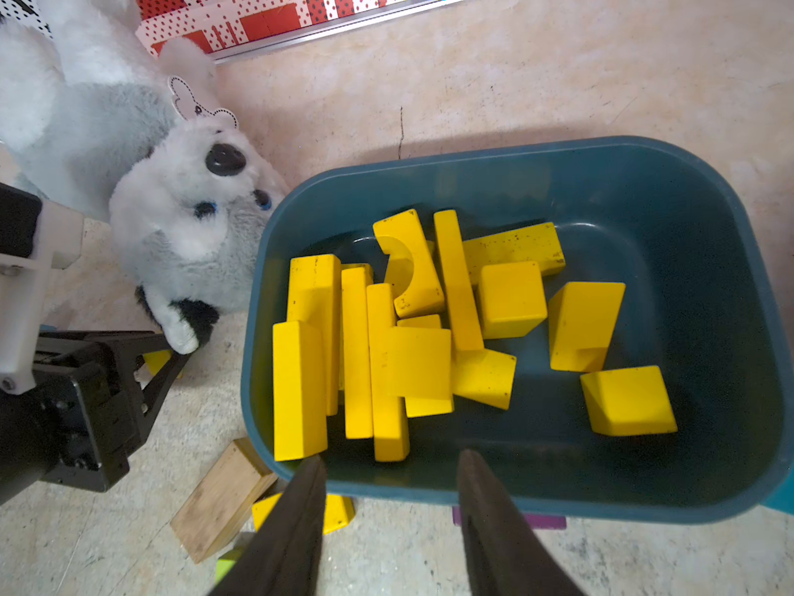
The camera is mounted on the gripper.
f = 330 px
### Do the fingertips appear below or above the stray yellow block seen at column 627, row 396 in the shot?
In the shot, the fingertips are below the stray yellow block seen at column 627, row 396.

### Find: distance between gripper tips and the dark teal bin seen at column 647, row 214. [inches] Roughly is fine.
I'd put it at 8in.

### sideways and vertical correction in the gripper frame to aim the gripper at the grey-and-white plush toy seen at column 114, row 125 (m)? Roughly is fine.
Aligning the claw with the grey-and-white plush toy seen at column 114, row 125 in the gripper frame takes 0.17m to the left and 0.08m up.

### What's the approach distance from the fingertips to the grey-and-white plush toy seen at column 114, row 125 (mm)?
Something like 162mm.

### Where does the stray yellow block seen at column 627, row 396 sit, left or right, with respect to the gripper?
Right, judging by the image.

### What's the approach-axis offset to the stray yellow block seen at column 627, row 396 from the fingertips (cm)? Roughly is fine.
About 7cm, forward only.

